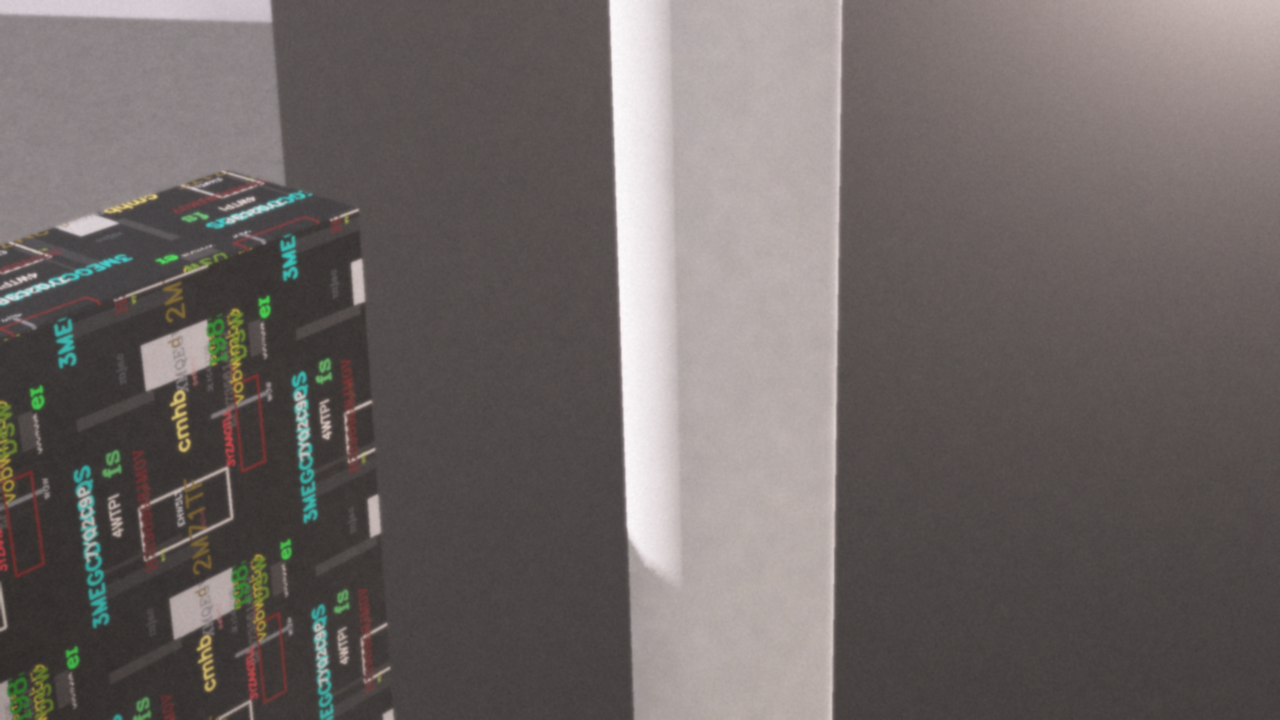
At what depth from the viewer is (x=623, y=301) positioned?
48.0 centimetres

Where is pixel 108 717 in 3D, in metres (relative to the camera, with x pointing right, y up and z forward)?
(-0.144, -0.097, 0.594)

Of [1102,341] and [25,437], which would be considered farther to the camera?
[1102,341]

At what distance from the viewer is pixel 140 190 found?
4141mm

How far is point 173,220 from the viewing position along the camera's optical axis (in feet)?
2.007

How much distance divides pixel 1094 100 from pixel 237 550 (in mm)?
496

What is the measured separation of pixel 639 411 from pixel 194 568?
17.9cm

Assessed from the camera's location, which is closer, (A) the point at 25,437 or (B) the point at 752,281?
(B) the point at 752,281

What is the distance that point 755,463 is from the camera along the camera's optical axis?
1.568ft

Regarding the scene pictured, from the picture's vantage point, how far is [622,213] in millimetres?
470

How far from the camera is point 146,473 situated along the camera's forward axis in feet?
1.912

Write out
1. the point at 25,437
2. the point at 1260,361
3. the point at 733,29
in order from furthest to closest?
the point at 1260,361
the point at 25,437
the point at 733,29

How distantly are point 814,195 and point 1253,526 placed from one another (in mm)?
636

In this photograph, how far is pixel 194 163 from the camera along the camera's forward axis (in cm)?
428.5

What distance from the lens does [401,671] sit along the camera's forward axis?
1.143 meters

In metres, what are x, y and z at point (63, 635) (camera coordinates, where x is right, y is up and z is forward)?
(-0.151, -0.072, 0.574)

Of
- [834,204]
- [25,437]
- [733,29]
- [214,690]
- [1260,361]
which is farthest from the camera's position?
[1260,361]

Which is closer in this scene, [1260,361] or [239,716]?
[239,716]

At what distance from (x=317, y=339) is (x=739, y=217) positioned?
20.4 cm

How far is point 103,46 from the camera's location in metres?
5.087

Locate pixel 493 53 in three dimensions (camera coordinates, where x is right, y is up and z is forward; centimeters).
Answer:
(-6.7, 14.0, 100.0)

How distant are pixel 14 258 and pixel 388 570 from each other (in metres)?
0.552

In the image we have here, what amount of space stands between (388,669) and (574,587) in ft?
1.401
